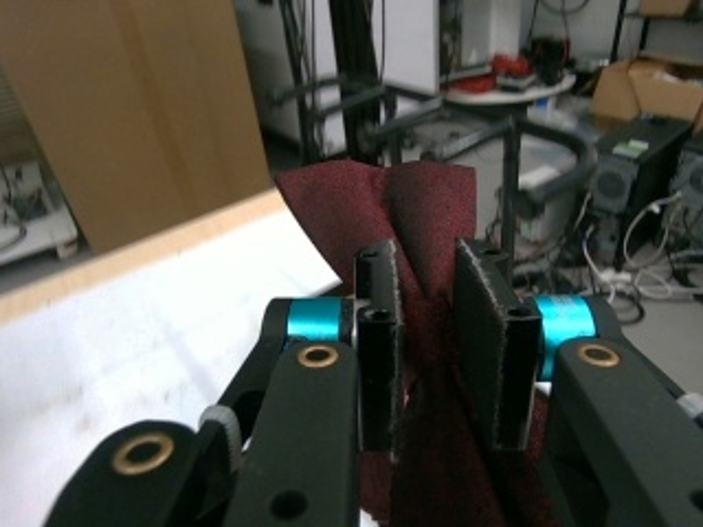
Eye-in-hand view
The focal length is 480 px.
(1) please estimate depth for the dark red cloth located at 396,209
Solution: 0.5 feet
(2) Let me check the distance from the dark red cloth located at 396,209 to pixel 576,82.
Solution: 10.2 feet
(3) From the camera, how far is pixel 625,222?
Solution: 4.4 feet
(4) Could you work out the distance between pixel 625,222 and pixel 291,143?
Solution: 5.1 feet
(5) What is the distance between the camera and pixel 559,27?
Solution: 9.8 feet
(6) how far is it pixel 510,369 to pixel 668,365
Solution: 4.1 feet
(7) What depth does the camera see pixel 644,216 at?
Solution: 4.5 feet
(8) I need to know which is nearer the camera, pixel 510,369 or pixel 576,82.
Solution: pixel 510,369
